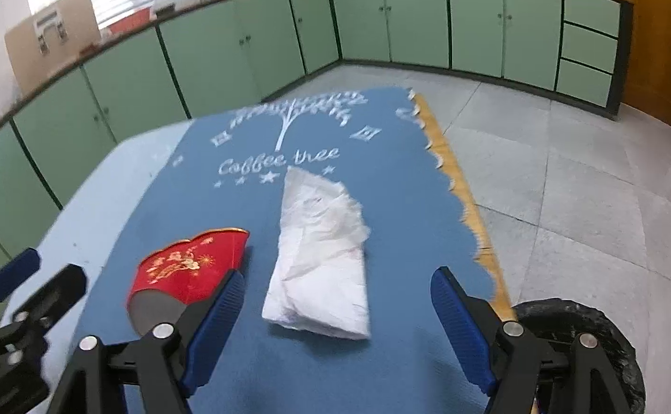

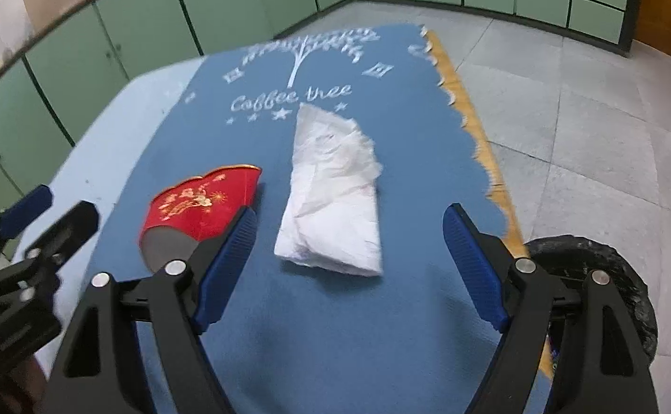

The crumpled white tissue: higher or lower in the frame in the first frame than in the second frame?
Lower.

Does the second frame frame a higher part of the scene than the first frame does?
No.

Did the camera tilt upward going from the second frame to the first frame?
Yes.

